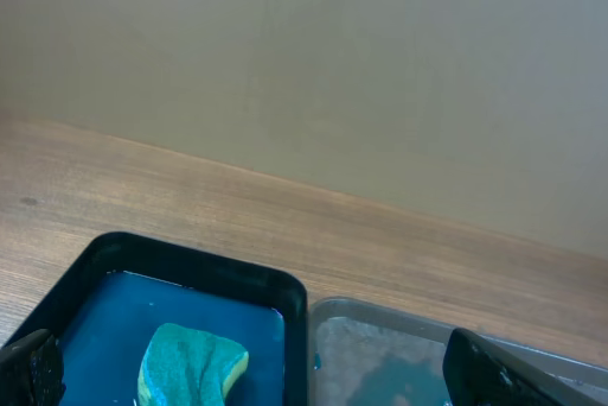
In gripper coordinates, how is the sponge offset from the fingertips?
Approximately 39 mm to the left, 128 mm down and 112 mm forward.
